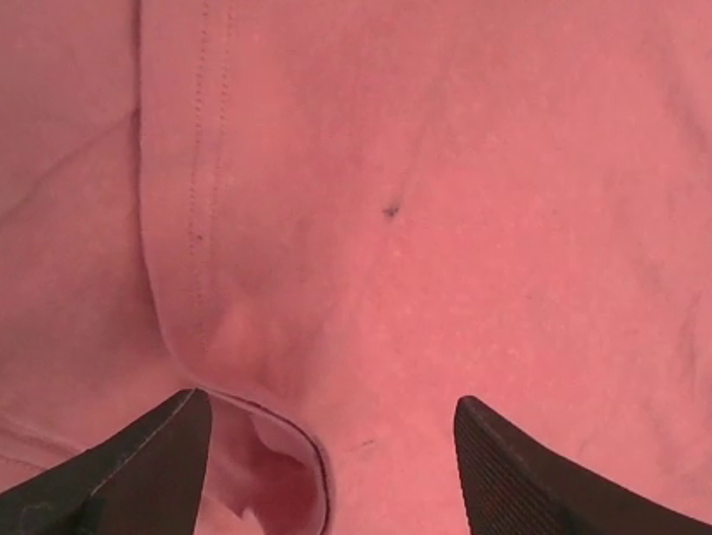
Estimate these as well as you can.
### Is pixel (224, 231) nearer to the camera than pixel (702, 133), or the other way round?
It looks like pixel (224, 231) is nearer.

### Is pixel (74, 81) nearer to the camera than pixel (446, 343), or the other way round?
It looks like pixel (74, 81) is nearer.

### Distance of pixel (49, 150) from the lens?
Looks like 6.8 inches.

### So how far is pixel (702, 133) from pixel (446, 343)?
Best guess: 4.6 inches.

